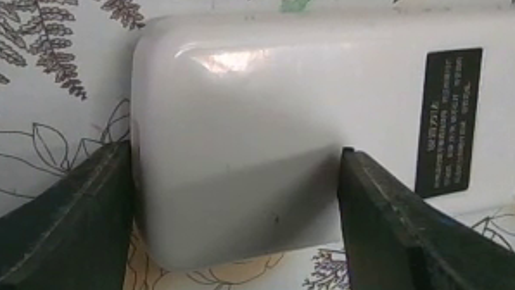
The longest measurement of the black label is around 3.6cm.
